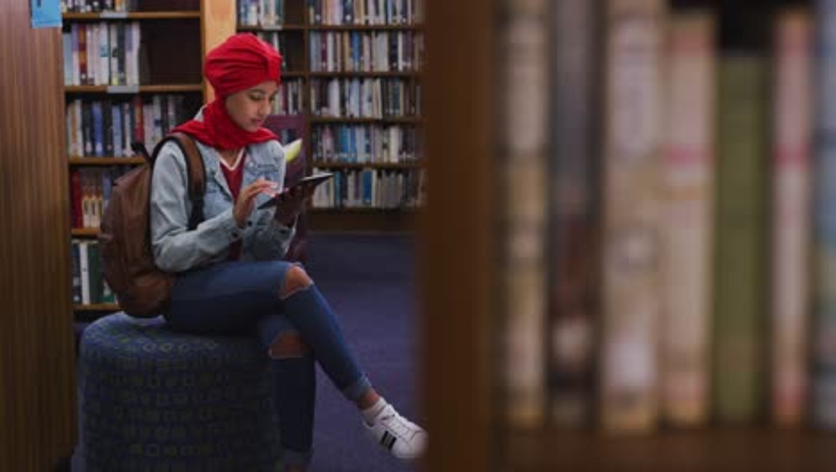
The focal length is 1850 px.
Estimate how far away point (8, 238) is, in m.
4.329
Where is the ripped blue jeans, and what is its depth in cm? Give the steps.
Location: (267, 322)
Edge pixels: (206, 269), (349, 399)
Apparent size = √((349 − 206)² + (399 − 269)²) = 193 px
Actual size ≈ 45.9 cm
Distance from the camera = focal length × actual size / apparent size = 1850 × 45.9 / 193 = 440.0 cm
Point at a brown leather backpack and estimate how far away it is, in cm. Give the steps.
Location: (136, 233)
Edge pixels: (124, 310), (170, 134)
Apparent size = √((170 − 124)² + (310 − 134)²) = 182 px
Actual size ≈ 42.9 cm
Distance from the camera = focal length × actual size / apparent size = 1850 × 42.9 / 182 = 436.1 cm
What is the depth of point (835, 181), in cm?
234.7
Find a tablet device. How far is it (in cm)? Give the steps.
Location: (299, 185)
Edge pixels: (259, 206), (329, 172)
Apparent size = √((329 − 259)² + (206 − 172)²) = 78 px
Actual size ≈ 18.1 cm
Distance from the camera = focal length × actual size / apparent size = 1850 × 18.1 / 78 = 429.3 cm
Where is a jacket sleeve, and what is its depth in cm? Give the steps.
Location: (177, 219)
Edge pixels: (159, 152), (200, 265)
Apparent size = √((200 − 159)² + (265 − 152)²) = 120 px
Actual size ≈ 28.2 cm
Distance from the camera = focal length × actual size / apparent size = 1850 × 28.2 / 120 = 434.8 cm
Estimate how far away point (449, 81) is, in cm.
231.0
